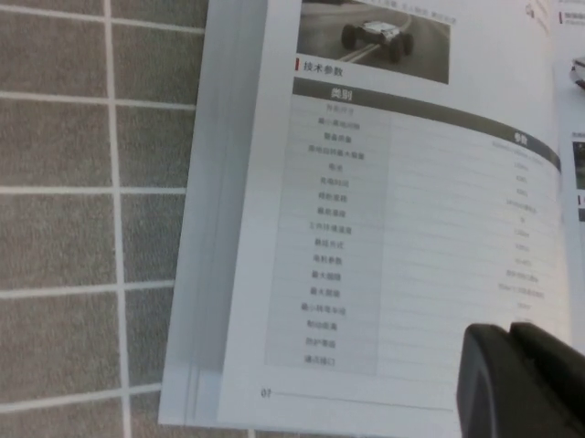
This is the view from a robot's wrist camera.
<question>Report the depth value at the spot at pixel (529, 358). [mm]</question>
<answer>95 millimeters</answer>
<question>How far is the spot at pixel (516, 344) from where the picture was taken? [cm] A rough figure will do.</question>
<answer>10 centimeters</answer>
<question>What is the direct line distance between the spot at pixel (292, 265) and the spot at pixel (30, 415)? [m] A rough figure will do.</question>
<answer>0.12 meters</answer>
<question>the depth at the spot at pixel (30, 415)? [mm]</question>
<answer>217 millimeters</answer>
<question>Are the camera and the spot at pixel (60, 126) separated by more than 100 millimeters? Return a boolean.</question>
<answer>true</answer>
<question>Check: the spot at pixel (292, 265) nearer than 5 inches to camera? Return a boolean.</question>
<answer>false</answer>
